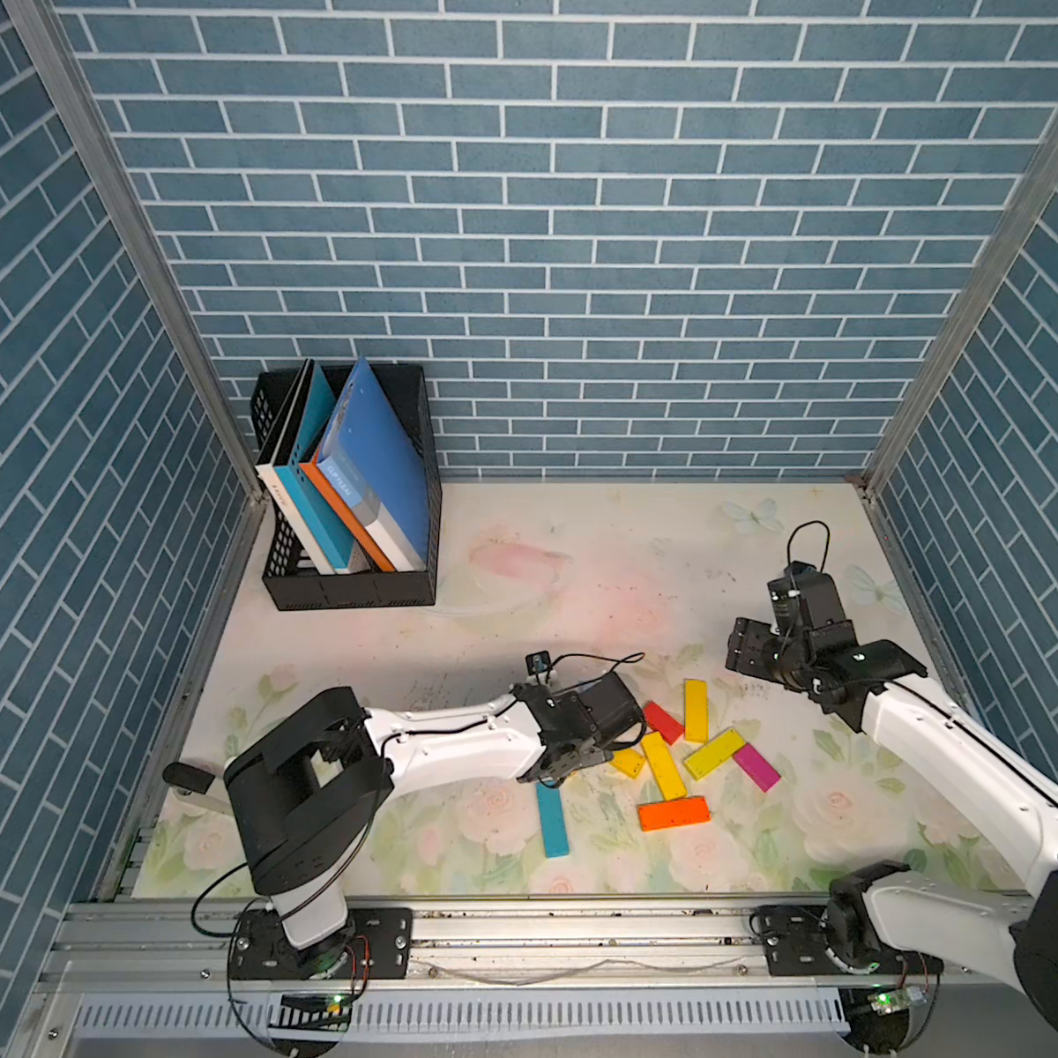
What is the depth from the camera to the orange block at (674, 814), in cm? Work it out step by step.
Edge pixels: (638, 819), (709, 808)
Real size ~ 9.5 cm
Size in pixels = sqrt((709 - 638)**2 + (819 - 808)**2) = 72 px
Focal length ~ 650 px
Depth = focal length * real size / size in pixels = 650 * 9.5 / 72 = 85.8 cm
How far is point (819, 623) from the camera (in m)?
0.650
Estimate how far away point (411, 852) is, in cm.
82.2
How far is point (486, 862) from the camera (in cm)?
81.5
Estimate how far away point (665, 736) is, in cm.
91.0
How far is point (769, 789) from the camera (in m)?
0.872
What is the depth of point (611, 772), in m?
0.886
